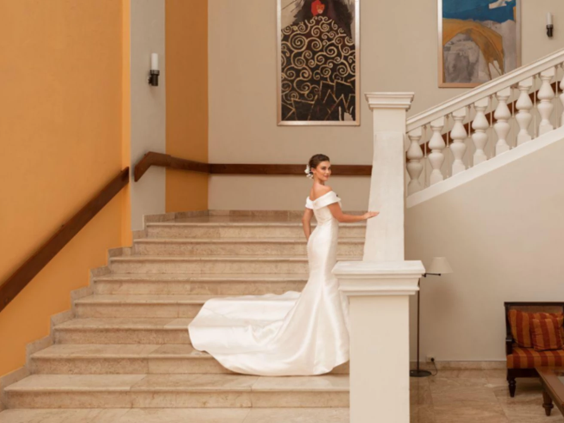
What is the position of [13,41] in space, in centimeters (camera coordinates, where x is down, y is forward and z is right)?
(-118, 510, -184)

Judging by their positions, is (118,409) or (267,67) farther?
(267,67)

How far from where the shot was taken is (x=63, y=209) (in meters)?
5.84

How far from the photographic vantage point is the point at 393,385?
3022mm

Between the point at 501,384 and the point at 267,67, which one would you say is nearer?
the point at 501,384

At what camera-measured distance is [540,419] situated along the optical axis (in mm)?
5321

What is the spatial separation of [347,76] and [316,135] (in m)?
0.88

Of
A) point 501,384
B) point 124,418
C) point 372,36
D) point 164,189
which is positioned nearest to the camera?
point 124,418

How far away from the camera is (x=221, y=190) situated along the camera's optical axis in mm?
9551

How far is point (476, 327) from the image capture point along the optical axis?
6.92m

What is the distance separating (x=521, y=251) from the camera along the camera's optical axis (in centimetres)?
684

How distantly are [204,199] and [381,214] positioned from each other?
4.88m

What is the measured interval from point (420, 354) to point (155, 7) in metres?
4.51

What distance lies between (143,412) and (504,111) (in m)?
4.21

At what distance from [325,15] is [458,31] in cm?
176

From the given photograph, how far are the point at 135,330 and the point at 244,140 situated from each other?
4.44 m

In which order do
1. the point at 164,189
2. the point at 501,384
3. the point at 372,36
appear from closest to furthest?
the point at 501,384
the point at 164,189
the point at 372,36

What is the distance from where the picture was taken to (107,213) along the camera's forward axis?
658cm

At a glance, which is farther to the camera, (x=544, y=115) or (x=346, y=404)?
(x=544, y=115)

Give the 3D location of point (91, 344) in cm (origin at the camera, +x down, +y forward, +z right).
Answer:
(102, 557, -145)

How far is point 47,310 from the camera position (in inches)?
219

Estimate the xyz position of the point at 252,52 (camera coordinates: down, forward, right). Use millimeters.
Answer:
(-2119, 9495, -382)

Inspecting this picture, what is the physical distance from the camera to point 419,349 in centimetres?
690
